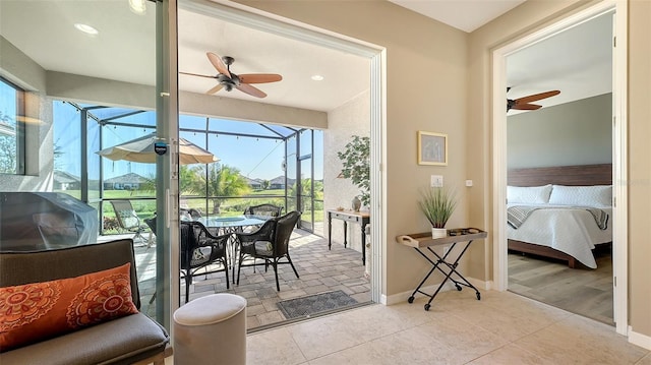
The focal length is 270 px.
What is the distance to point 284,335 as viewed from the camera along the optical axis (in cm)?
210

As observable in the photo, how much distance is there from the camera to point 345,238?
5.13m

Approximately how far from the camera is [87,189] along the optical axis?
174 centimetres

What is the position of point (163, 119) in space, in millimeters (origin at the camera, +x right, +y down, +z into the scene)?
(-1129, -439, 1910)

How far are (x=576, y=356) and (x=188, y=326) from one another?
2.43m

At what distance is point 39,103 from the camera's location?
1538 mm

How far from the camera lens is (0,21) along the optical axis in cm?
138

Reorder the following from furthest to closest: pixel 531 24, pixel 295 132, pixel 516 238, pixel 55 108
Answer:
pixel 295 132
pixel 516 238
pixel 531 24
pixel 55 108

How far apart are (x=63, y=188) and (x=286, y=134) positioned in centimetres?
587

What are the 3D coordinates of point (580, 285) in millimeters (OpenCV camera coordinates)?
(2833, 1142, 3051)

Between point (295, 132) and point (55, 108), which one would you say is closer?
point (55, 108)

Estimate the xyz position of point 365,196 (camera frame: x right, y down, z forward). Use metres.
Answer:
(0.63, 0.22, 4.30)

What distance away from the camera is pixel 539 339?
79.0 inches

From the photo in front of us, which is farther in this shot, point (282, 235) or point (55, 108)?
point (282, 235)

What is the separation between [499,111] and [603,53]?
210cm

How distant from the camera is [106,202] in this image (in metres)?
1.83

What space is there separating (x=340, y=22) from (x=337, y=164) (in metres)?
3.32

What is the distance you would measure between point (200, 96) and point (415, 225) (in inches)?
168

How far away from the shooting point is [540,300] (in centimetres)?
268

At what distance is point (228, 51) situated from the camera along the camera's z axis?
3.39 m

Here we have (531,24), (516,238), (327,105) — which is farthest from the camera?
(327,105)

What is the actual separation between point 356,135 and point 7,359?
449cm

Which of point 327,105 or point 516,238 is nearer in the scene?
point 516,238
